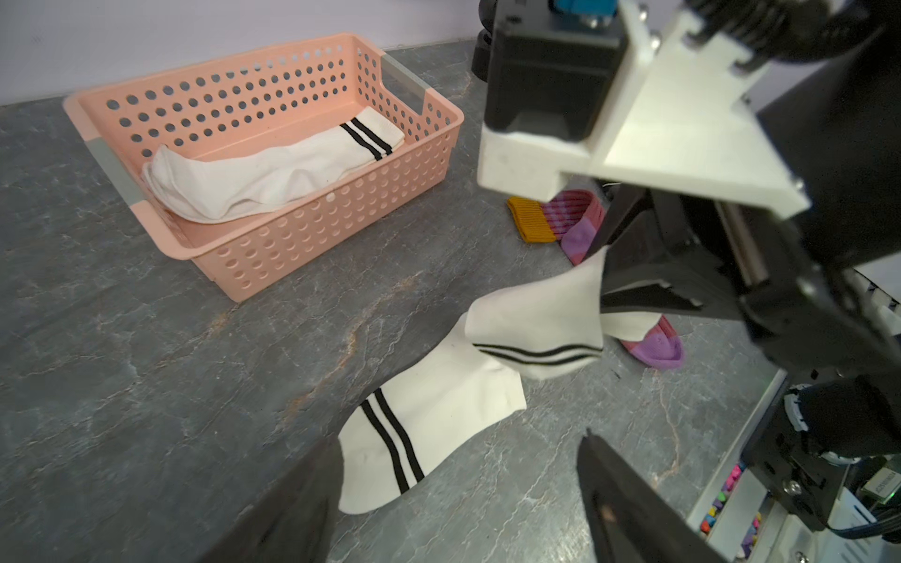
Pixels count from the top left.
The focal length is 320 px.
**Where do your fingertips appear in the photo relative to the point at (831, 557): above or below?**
Above.

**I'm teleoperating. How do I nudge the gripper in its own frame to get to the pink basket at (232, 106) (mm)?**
left by 252; up by 88; forward by 341

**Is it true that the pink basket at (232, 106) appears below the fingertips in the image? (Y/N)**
N.

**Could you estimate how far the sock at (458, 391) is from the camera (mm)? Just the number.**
275

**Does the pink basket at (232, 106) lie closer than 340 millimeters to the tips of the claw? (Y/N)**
N.

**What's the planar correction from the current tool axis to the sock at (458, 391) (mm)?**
right by 3; down by 119

